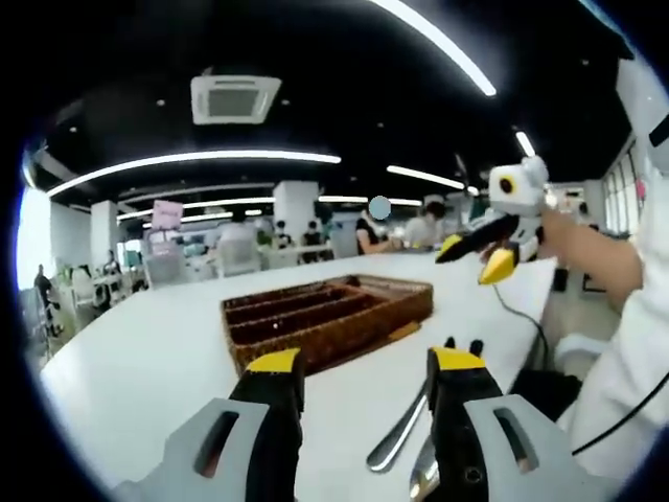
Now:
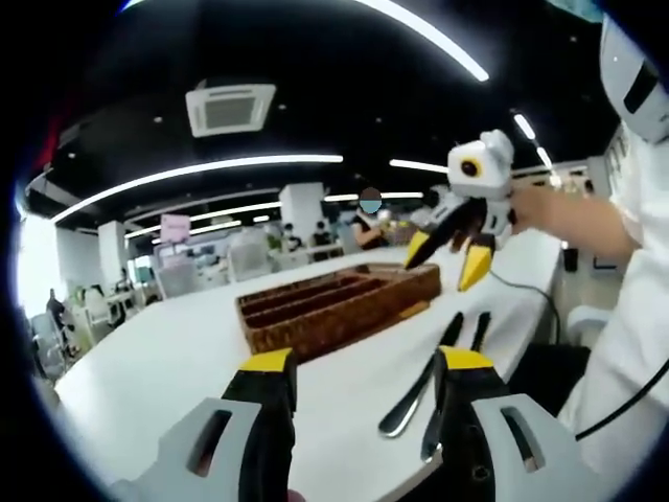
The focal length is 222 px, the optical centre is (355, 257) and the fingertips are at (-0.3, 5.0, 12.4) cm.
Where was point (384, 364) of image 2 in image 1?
[373, 390]
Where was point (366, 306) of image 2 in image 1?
[356, 327]
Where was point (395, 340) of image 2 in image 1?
[384, 364]
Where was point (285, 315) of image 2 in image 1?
[272, 330]
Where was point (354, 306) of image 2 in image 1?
[344, 327]
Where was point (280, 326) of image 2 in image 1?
[266, 345]
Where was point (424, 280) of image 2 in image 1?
[417, 301]
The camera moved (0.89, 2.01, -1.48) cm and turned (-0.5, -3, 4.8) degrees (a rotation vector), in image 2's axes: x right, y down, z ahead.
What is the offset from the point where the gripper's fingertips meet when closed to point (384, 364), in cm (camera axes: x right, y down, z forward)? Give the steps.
In image 1: (373, 390)
Lens distortion: too large to triangulate
Depth by eye: about 20.8 cm
Right of the camera: about 2.9 cm
Down from the camera: about 10.9 cm
From the fingertips = (right, down, depth) - fingertips = (2.9, 10.9, 20.8) - (-0.3, 5.0, 12.4) = (3.2, 5.9, 8.4) cm
If I closed now, would that point be between the fingertips? no
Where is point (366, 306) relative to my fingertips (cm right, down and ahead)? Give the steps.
In image 1: (356, 327)
Lens distortion: too large to triangulate
Depth by eye: about 29.3 cm
Right of the camera = (x - centre x) * depth / focal length = (366 - 355) * 29.3 / 222 = 1.5 cm
Down from the camera = (y - centre y) * depth / focal length = (306 - 257) * 29.3 / 222 = 6.5 cm
From the fingertips = (right, down, depth) - fingertips = (1.5, 6.5, 29.3) - (-0.3, 5.0, 12.4) = (1.8, 1.5, 16.9) cm
If I closed now, would that point be between the fingertips? no
